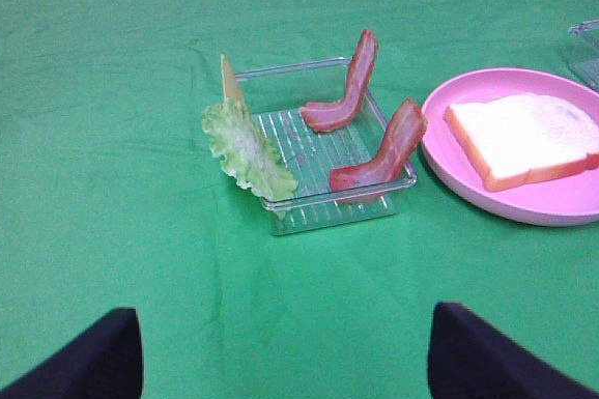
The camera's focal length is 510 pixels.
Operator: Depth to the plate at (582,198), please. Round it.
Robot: About 47cm from the camera.
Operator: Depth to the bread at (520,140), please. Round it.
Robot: About 49cm from the camera.
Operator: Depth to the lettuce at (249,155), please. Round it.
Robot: About 43cm from the camera.
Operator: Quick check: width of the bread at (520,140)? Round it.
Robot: Roughly 13cm.
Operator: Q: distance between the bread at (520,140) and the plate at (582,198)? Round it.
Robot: Straight line: 8cm.
